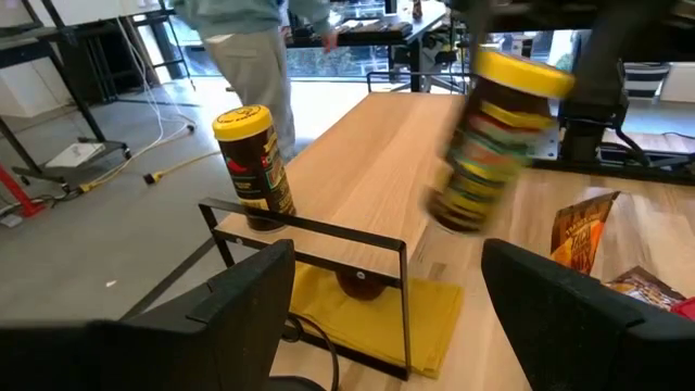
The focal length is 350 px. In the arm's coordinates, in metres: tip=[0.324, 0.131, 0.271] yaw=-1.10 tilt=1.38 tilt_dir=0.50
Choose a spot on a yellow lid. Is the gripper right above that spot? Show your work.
Yellow lid: at (242, 123)
Going straight down, the gripper lands: below the image
Offset right in the image ≈ -0.098 m
Offset up in the image ≈ 0.182 m
Image right, in the arm's axes = (cos(yaw), sin(yaw)) = (cos(-1.10), sin(-1.10)) = (0.454, -0.891)
Image up, in the arm's axes = (-sin(yaw), cos(yaw)) = (0.891, 0.454)
Move = offset right × image right + offset up × image up = -0.098 × (0.454, -0.891) + 0.182 × (0.891, 0.454) = (0.118, 0.170) m
New position = tip + move = (0.324, 0.131) + (0.118, 0.170) = (0.442, 0.301) m
Length of the move = √(0.118² + 0.170²) = 0.207 m
Lined up (within 0.02 m)? 0.207 ≥ 0.02, so no
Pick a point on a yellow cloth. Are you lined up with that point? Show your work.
Yellow cloth: at (361, 324)
Going straight down, the gripper lands: below the image
Offset right in the image ≈ -0.030 m
Offset up in the image ≈ 0.187 m
Image right, in the arm's axes = (cos(yaw), sin(yaw)) = (cos(-1.10), sin(-1.10)) = (0.454, -0.891)
Image up, in the arm's axes = (-sin(yaw), cos(yaw)) = (0.891, 0.454)
Move = offset right × image right + offset up × image up = -0.030 × (0.454, -0.891) + 0.187 × (0.891, 0.454) = (0.153, 0.112) m
New position = tip + move = (0.324, 0.131) + (0.153, 0.112) = (0.477, 0.243) m
Length of the move = √(0.153² + 0.112²) = 0.190 m
Lined up (within 0.02 m)? 0.190 ≥ 0.02, so no
